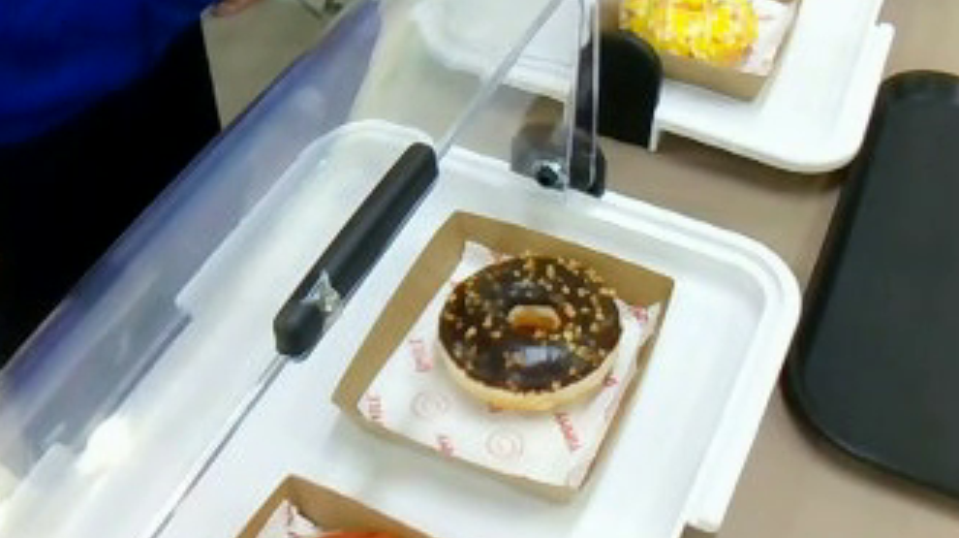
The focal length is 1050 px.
Operator: Toward the chocolate donut at x=533, y=321: must the small brown cardboard tray at x=332, y=510 shift left or right in the frame?
Options: left | right
Robot: right
Operator: Does the width of the chocolate donut at x=533, y=321 exceed 0.14 m?
Options: Yes | No
Robot: No
Operator: Say whether the chocolate donut at x=533, y=321 appears up or down from the small brown cardboard tray at x=332, y=510 in the image.
Options: down | up
Robot: up
